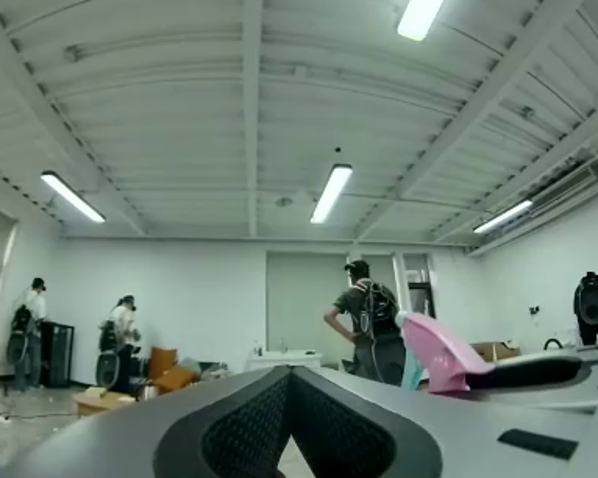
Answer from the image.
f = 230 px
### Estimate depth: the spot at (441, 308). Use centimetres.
Roughly 428.5 centimetres.

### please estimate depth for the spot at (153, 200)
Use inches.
Roughly 119.0 inches.

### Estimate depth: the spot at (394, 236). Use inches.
Roughly 173.3 inches.

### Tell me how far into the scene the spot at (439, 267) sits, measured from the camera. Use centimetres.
Roughly 459.3 centimetres.

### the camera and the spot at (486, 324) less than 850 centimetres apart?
Yes.

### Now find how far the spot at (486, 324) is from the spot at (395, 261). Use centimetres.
Roughly 272.7 centimetres.

